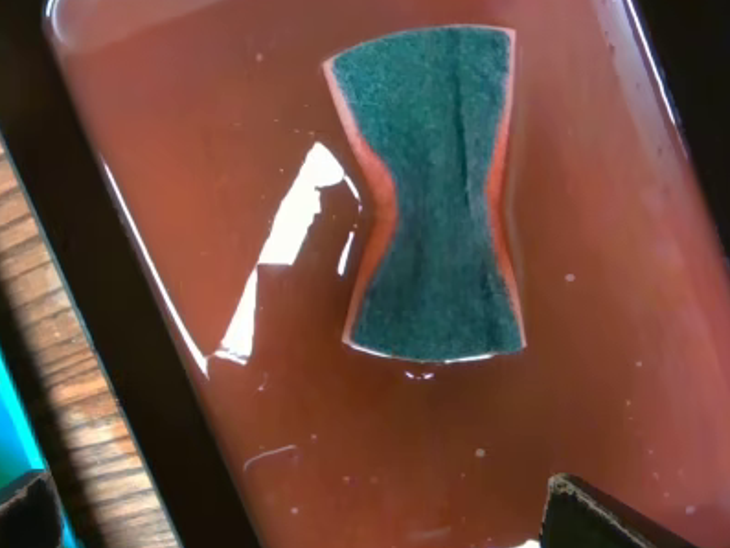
Q: How far does the camera sit from the wet red tray at pixel <635, 326>?
A: Approximately 7.8 in.
Q: How far is point <607, 249> from the wet red tray at pixel <635, 326>?
A: Around 1.0 in.
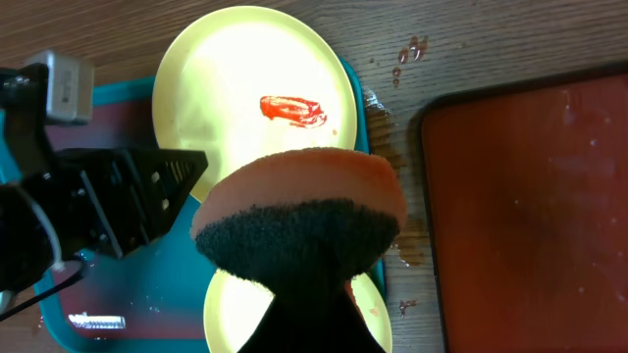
Q: How far does the camera sit from the trays at pixel <530, 196>?
A: Approximately 10.6 in.
Q: How far is the trays at pixel <530, 196> from point <144, 103>?
A: Around 14.7 in.
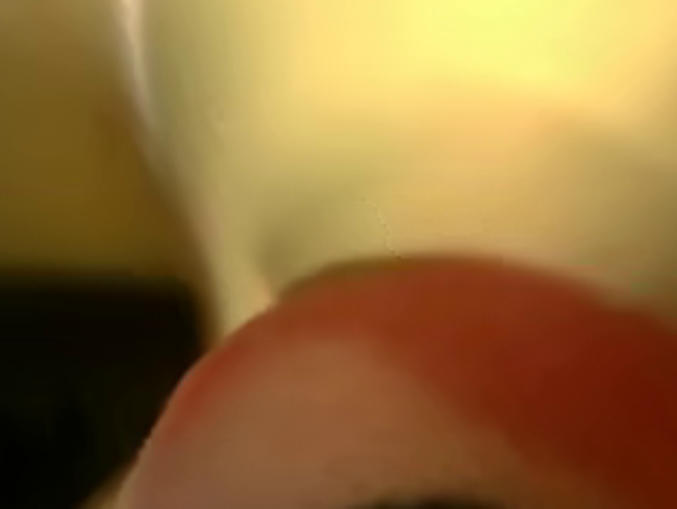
Q: How far does the camera sit from point <239, 138>?
A: Approximately 3.5 in.
Q: How far is point <443, 205> from point <434, 10>?
A: Around 0.6 in.
